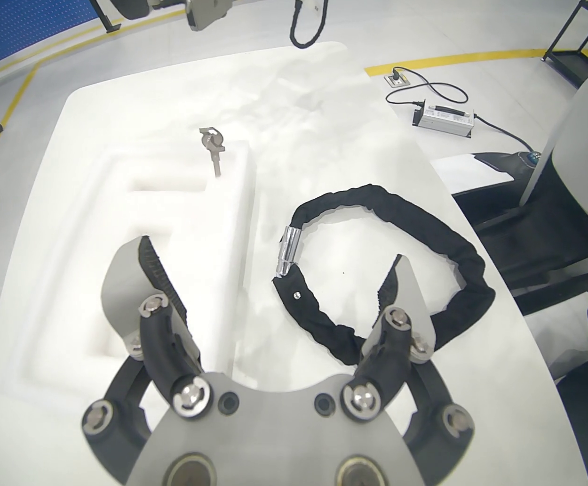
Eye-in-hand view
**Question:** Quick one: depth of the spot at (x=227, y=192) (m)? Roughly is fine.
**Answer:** 0.26

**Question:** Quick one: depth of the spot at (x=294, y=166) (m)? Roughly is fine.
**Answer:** 0.32

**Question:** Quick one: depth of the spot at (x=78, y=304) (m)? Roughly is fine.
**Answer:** 0.20

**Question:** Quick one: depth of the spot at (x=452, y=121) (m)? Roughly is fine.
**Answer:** 1.09

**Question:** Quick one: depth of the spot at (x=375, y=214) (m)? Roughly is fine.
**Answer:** 0.28

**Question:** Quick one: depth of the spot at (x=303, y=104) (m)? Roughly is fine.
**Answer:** 0.38

